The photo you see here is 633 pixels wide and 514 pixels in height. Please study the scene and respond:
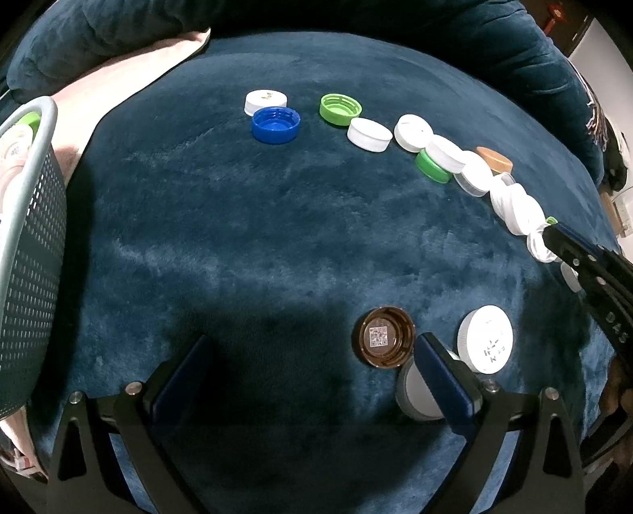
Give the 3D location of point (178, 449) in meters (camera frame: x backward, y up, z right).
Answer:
(-0.076, -0.089, -0.065)

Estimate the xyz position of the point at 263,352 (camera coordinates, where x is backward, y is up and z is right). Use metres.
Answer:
(-0.101, -0.041, -0.023)

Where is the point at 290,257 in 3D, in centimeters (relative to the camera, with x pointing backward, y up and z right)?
(-11.8, 0.0, -1.3)

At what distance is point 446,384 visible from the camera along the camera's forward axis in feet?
0.237

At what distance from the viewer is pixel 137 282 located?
10.2 cm

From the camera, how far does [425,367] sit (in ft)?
0.299

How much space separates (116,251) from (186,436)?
104 mm

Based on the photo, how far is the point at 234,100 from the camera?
167 millimetres

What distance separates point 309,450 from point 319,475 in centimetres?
1.6

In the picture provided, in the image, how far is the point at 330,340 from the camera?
10.7 centimetres

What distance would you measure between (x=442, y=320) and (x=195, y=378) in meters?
0.121

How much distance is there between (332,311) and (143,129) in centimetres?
19.4

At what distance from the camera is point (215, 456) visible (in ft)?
0.258

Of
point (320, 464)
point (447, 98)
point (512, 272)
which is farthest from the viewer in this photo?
point (447, 98)

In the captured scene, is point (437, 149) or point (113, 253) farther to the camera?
point (437, 149)

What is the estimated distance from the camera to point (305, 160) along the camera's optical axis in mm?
141

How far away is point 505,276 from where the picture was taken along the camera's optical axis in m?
0.129

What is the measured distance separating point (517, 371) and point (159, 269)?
222 millimetres

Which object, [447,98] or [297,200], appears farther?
[447,98]

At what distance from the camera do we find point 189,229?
0.383 feet

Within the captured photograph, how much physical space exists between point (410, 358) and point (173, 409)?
10.3 cm

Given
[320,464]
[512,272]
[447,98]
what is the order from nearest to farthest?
[320,464]
[512,272]
[447,98]

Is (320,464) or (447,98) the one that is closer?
(320,464)
